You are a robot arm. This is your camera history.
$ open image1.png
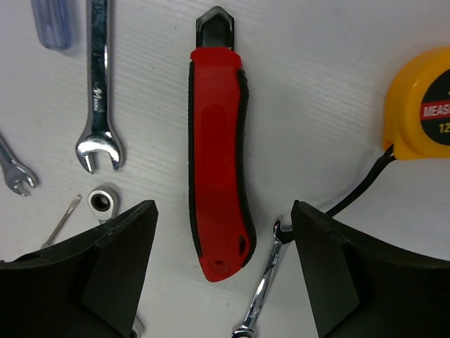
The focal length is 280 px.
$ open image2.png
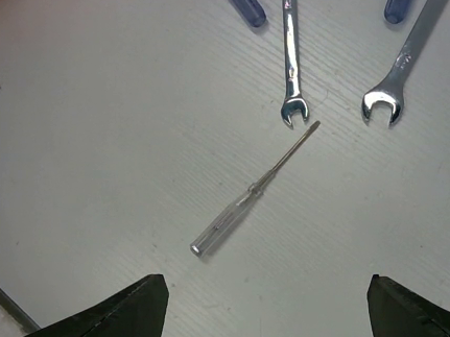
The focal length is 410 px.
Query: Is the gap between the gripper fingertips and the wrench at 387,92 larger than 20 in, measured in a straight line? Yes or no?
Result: No.
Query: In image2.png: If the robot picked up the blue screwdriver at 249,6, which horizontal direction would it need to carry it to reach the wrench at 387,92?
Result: Right.
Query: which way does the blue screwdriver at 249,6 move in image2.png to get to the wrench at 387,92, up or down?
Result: Down.
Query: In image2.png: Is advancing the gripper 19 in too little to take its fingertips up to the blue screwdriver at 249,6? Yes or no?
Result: No.
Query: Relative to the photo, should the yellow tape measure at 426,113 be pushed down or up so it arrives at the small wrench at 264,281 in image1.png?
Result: Down.
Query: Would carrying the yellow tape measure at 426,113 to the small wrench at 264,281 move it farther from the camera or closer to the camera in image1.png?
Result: Farther.
